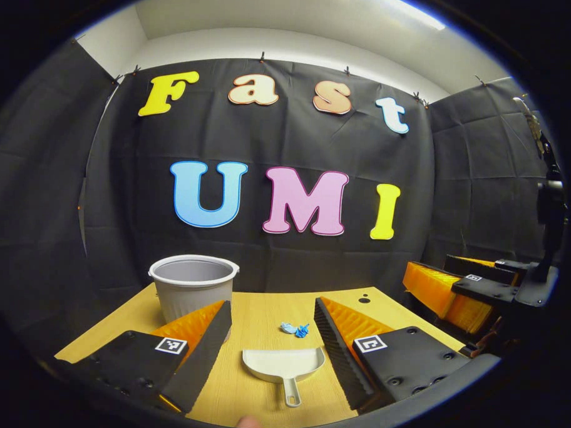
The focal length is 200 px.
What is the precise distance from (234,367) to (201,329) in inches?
16.34

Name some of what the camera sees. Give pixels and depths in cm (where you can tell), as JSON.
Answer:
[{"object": "grey garbage bin", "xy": [193, 286], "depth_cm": 38.4}, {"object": "white dustpan", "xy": [283, 364], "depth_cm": 37.0}, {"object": "wooden desk", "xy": [270, 312]}]

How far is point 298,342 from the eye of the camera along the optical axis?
1.540 ft

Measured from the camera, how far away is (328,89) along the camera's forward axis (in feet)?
2.759

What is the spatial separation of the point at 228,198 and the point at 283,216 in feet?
0.810

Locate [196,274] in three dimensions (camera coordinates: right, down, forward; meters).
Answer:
(-0.274, 0.214, 0.551)

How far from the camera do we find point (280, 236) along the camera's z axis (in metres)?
0.850

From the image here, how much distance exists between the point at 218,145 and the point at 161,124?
0.356 m

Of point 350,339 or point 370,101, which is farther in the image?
point 370,101

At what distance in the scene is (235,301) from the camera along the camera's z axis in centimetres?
70.7

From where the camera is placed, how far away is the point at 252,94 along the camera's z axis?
78.7cm

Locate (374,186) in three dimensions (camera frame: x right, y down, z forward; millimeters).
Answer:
(429, -149, 893)

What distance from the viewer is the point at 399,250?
913 mm

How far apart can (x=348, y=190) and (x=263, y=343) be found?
77.0cm

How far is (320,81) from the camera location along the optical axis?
33.06 inches

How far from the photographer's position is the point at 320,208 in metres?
0.860

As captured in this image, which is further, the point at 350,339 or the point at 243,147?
the point at 243,147
